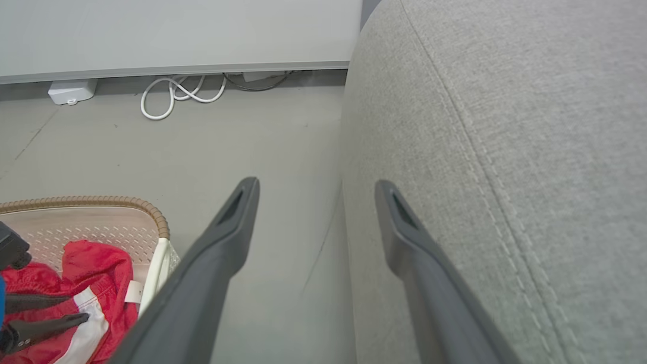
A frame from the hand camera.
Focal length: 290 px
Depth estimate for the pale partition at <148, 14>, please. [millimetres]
approx. 535 millimetres

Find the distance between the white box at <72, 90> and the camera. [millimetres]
approx. 649 millimetres

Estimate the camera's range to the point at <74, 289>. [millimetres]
approx. 350 millimetres

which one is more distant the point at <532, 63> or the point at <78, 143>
the point at <78, 143>

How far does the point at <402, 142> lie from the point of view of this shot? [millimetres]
approx. 182 millimetres

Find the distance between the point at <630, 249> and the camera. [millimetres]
approx. 94 millimetres

